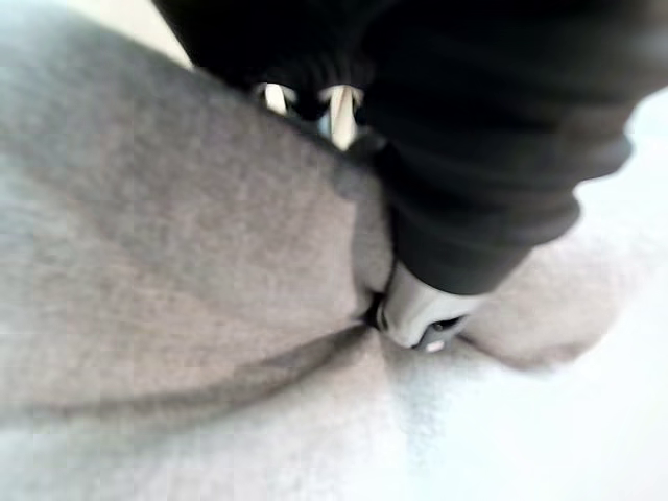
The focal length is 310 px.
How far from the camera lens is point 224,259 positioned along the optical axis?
7.6 cm

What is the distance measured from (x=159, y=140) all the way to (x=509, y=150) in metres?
0.068

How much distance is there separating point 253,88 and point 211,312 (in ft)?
0.188

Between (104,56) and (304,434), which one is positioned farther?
(304,434)

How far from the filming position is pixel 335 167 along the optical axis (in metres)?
0.076

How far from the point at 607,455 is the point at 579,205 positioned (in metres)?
0.118

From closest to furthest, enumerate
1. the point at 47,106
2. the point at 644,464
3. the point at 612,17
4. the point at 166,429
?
the point at 612,17
the point at 47,106
the point at 166,429
the point at 644,464

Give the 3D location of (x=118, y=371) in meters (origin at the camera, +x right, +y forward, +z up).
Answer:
(-0.057, 0.079, -0.028)

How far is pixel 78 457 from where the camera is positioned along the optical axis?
0.075m

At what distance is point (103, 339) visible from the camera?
7.5 centimetres

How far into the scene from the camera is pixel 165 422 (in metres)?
0.084

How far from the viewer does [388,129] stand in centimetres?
5.7

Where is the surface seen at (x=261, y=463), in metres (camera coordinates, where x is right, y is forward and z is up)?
(-0.022, 0.084, -0.055)

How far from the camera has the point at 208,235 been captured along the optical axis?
73 millimetres

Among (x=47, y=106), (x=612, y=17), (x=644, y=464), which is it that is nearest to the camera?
(x=612, y=17)

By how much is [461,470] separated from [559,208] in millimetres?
88

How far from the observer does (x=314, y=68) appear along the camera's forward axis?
0.063 metres

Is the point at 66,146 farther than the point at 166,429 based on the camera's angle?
No

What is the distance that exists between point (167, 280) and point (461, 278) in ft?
0.231

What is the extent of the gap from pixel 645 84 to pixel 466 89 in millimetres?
24

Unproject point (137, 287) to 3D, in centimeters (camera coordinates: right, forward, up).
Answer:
(-4.9, 7.5, -0.7)

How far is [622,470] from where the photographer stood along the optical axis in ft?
0.391

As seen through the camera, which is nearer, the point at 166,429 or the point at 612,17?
the point at 612,17
